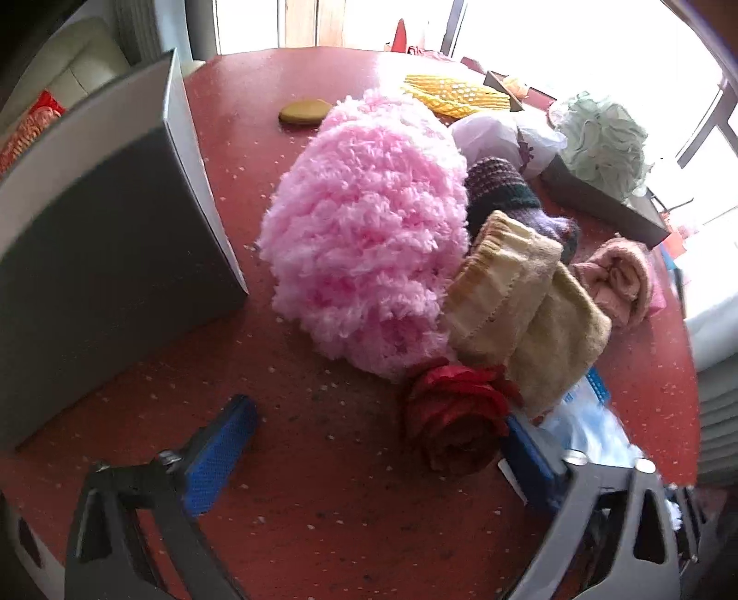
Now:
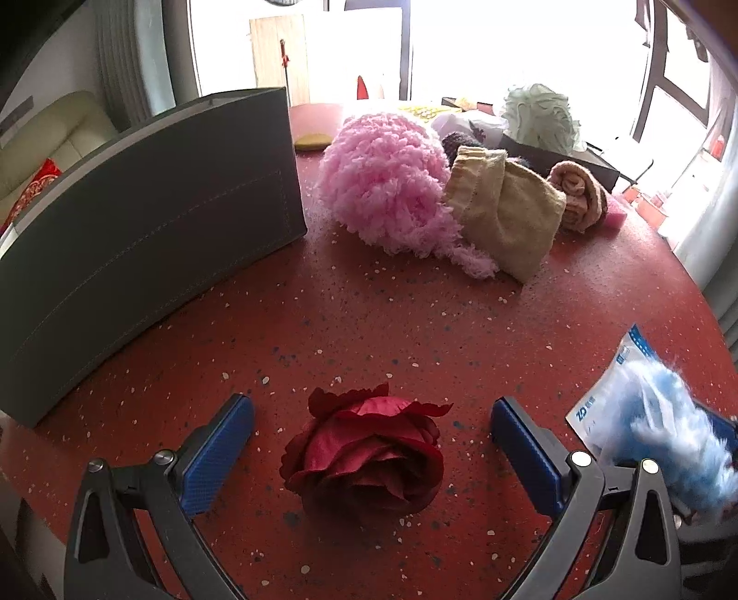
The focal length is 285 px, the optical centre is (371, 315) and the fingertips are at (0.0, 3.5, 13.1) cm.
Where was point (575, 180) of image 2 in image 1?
[629, 276]
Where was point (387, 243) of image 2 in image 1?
[345, 364]
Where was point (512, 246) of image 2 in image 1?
[514, 402]
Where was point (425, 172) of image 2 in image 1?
[416, 285]
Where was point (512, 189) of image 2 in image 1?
[547, 321]
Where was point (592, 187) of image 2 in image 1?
[645, 288]
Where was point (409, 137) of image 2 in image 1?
[409, 208]
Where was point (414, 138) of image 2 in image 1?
[417, 208]
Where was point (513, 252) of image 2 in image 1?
[512, 412]
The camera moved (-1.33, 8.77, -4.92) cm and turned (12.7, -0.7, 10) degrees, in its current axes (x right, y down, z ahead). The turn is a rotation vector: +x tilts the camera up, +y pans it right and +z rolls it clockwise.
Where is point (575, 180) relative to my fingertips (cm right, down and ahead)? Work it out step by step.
Match in image 1: (629, 276)
Lens distortion: too large to triangulate
Depth ≈ 17.0 cm
Right of the camera ≈ 16.8 cm
Down from the camera ≈ -11.1 cm
From the fingertips = (right, down, depth) - fingertips = (16.8, -11.1, 17.0) - (0.0, 3.5, 13.1) = (16.8, -14.6, 3.9) cm
If I closed now, would that point be between the fingertips? no
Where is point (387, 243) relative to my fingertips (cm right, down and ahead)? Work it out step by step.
Match in image 1: (345, 364)
Lens distortion: small
Corrected for the turn = (345, 364) rotated by (-12.7, 0.7, -10) degrees = (362, 436)
Disparity in y = 436 - 243 = 193 px
Pixels from centre = 436 - 315 = 121 px
Depth = (focal length · move down - pixels from centre · move ahead) / disparity = (285 · 8.77 - 121 · (-4.92)) / 193 = (2499.45 - (-595.32)) / 193 = 3094.77 / 193 = 16.0 cm
Right of the camera = (x - centre x) · depth / focal length = (387 - 371) · 16.0 / 285 = 0.9 cm
Down from the camera = (y - centre y) · depth / focal length = (243 - 315) · 16.0 / 285 = -4.0 cm
From the fingertips = (right, down, depth) - fingertips = (0.9, -4.0, 16.0) - (0.0, 3.5, 13.1) = (0.9, -7.5, 2.9) cm
If I closed now, would that point be between the fingertips? no
